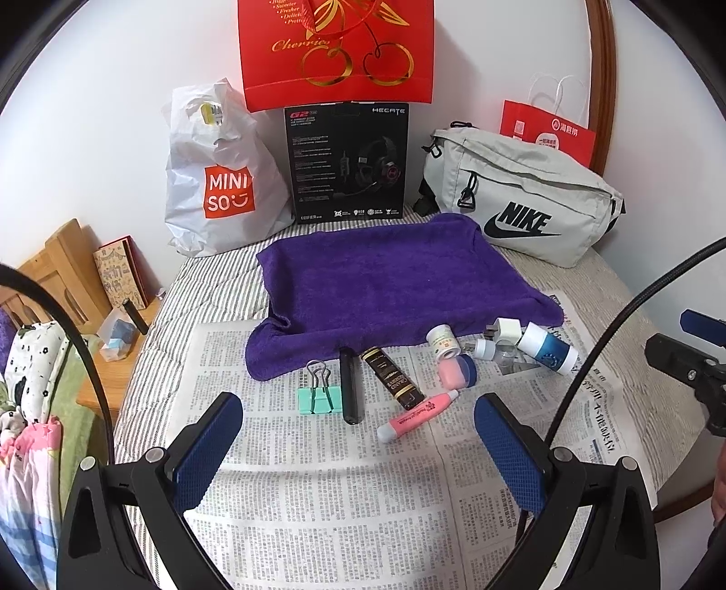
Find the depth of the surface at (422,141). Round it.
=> about 0.49 metres
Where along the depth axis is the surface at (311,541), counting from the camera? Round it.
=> about 0.17 metres
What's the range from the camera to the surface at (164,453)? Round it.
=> about 0.06 metres
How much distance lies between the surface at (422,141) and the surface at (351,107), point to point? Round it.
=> about 0.19 metres
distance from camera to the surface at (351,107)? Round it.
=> about 0.36 metres
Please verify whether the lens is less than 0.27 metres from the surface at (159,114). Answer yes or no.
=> no
